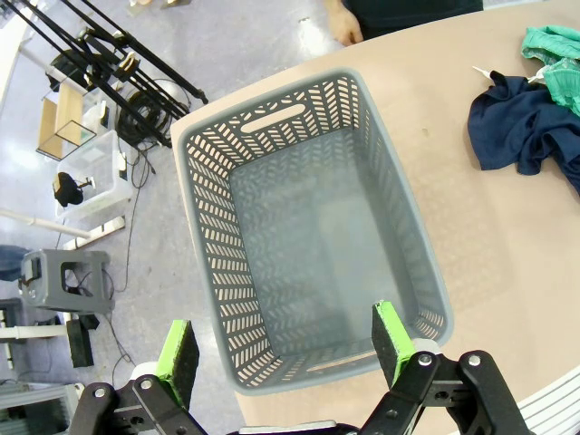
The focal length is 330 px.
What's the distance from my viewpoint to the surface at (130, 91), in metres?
1.786 metres
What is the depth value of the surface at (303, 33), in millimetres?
1532 millimetres
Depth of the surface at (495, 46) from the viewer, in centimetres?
41.5 centimetres
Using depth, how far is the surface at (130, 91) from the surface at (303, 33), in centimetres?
110.9 centimetres
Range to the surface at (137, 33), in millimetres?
1913 millimetres
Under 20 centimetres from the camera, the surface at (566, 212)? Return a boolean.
False
